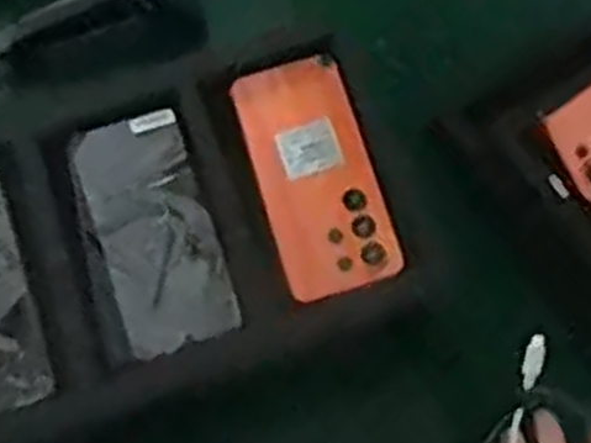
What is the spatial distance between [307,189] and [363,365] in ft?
0.45

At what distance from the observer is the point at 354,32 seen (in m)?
0.76

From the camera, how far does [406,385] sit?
696 millimetres

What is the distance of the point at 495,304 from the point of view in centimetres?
70.8

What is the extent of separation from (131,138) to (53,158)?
0.06m

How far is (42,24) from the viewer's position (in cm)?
81.7

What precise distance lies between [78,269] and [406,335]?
0.23 meters

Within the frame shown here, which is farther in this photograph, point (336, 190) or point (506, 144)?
point (506, 144)

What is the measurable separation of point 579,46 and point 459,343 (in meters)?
0.26

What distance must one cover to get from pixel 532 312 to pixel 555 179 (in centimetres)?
10.9

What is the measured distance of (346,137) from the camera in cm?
66.9

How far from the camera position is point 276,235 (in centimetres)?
65.1

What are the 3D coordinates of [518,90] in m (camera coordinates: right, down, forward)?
(0.178, -0.104, 0.758)

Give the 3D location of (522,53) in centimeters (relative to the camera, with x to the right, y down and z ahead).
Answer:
(18.2, -13.4, 76.1)

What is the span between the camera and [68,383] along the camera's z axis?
2.066ft

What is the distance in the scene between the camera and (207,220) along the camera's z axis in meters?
0.66

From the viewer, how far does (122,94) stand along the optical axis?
0.68 metres

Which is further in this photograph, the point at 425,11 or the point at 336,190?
the point at 425,11

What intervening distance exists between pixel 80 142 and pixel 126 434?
203mm

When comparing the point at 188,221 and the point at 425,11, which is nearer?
the point at 188,221

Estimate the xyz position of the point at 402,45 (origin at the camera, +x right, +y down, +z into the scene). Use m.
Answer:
(0.086, -0.140, 0.758)
